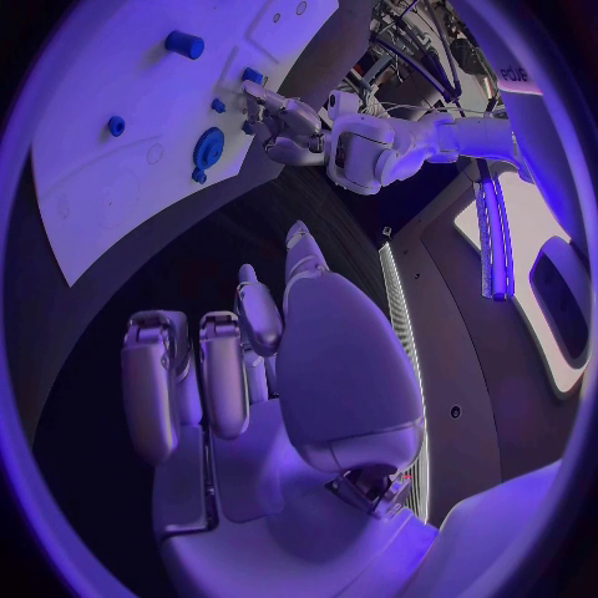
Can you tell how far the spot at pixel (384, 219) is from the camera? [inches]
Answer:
91.5 in, roughly.
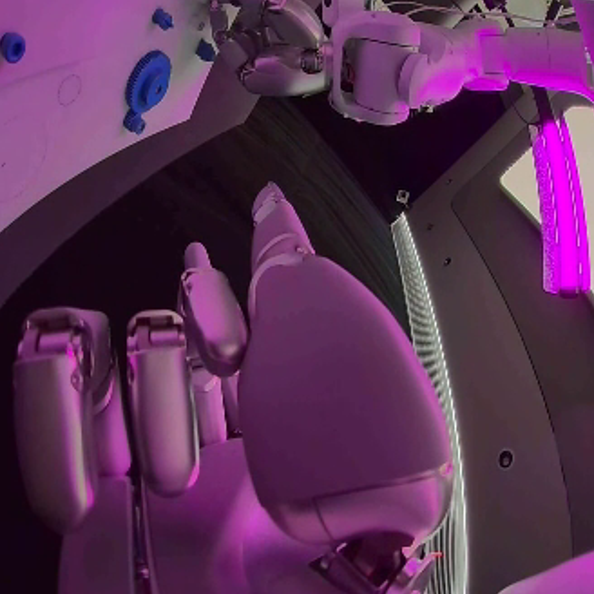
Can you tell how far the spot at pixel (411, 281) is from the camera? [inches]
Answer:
83.9 in, roughly.
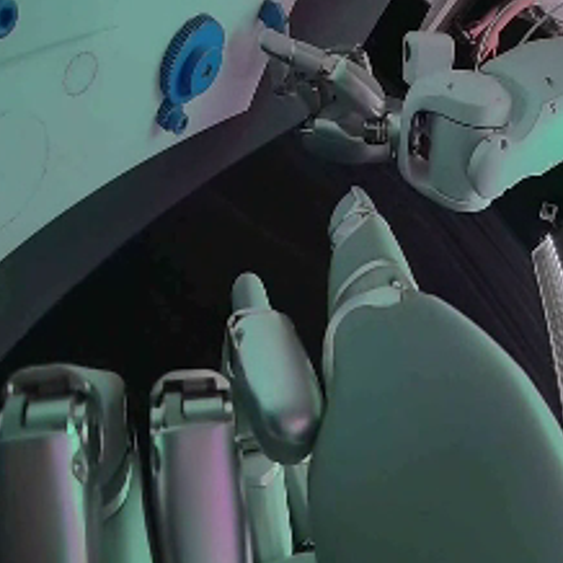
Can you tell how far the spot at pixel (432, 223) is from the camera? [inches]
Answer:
63.4 in, roughly.
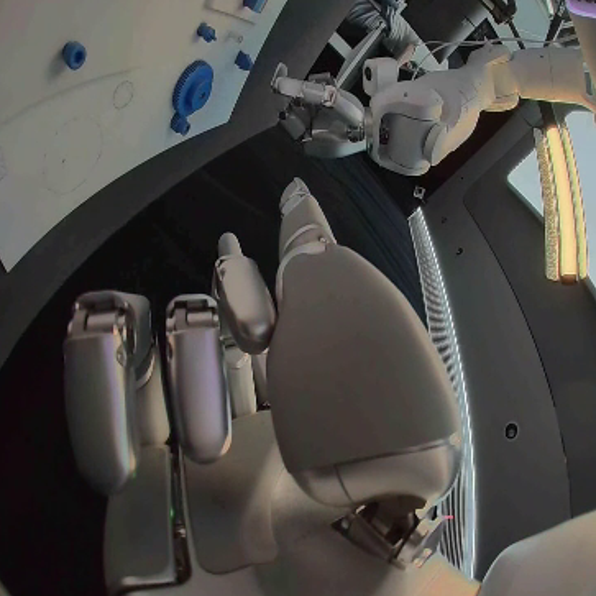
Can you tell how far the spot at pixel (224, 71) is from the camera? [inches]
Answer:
9.3 in, roughly.
